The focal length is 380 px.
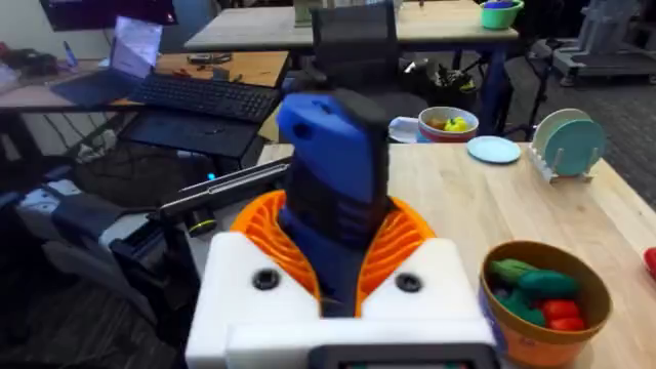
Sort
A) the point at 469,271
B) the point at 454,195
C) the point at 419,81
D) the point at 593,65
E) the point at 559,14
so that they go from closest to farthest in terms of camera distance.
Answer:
the point at 469,271 < the point at 454,195 < the point at 419,81 < the point at 593,65 < the point at 559,14

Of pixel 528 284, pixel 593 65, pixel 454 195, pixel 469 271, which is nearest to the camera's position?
pixel 528 284

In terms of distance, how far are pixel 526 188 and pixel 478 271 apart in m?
0.264

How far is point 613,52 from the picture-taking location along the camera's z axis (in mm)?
3607

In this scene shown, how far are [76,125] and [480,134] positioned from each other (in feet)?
8.777

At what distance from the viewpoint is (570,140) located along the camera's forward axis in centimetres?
72.9

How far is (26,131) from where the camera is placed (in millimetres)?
2172

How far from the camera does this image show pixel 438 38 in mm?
2107

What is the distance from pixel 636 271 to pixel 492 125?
74.03 inches

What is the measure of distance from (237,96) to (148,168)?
177.0 cm

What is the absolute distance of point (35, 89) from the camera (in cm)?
158.8

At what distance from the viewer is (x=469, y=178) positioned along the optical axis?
78.3 cm

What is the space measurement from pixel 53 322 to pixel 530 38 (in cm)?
350.1

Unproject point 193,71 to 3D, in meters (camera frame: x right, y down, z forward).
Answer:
(-0.630, -0.488, 1.695)

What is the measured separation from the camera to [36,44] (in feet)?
6.843

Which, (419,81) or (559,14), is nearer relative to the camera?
(419,81)

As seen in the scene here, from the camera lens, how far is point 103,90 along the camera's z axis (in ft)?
5.046

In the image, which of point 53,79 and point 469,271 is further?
point 53,79

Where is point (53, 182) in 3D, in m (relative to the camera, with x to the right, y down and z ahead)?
(-0.347, 0.005, 0.466)

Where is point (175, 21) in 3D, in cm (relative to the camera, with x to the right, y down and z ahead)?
(-71.9, -72.6, 171.8)

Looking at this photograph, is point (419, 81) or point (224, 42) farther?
point (419, 81)

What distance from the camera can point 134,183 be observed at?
2.392m

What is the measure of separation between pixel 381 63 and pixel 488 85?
670 millimetres
